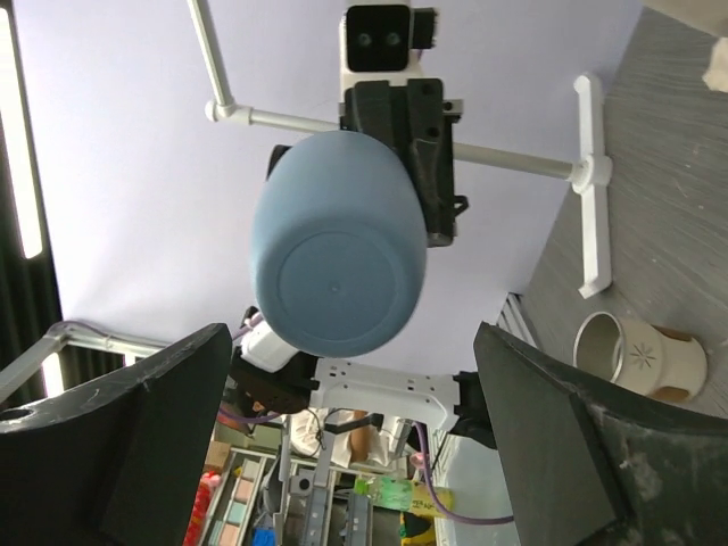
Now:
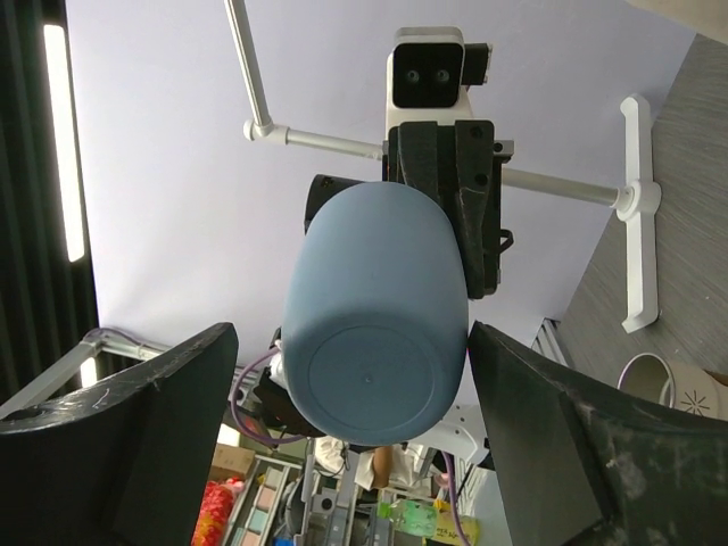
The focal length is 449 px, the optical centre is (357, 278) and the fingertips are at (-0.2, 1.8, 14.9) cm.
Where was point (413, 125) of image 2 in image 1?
[367, 85]
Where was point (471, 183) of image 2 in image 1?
[424, 135]
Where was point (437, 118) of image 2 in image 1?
[389, 78]
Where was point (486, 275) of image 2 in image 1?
[441, 219]
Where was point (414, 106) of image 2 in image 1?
[368, 70]
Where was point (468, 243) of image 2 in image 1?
[423, 184]
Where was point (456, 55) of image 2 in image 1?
[405, 17]
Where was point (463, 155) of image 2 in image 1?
[415, 110]
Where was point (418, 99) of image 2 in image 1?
[371, 63]
